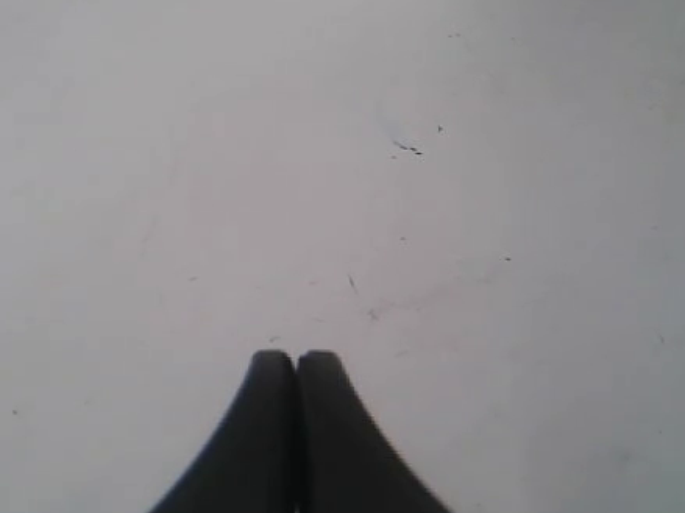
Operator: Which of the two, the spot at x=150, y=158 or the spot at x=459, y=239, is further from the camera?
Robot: The spot at x=150, y=158
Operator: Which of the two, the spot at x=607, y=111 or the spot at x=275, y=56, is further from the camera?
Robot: The spot at x=275, y=56
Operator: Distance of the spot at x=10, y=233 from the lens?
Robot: About 332 mm
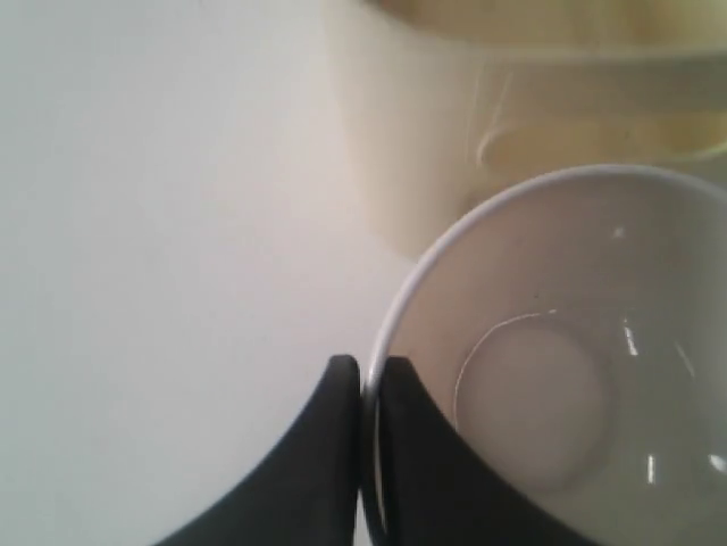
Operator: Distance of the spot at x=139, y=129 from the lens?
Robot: About 309 mm
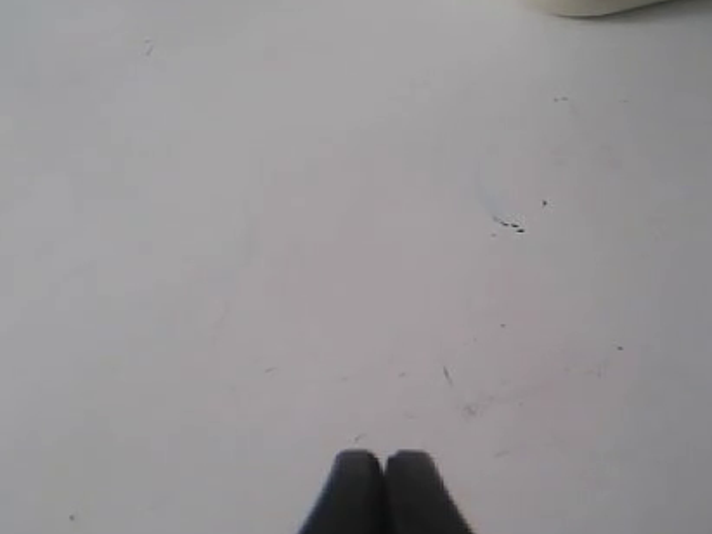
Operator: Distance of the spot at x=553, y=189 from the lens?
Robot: About 325 mm
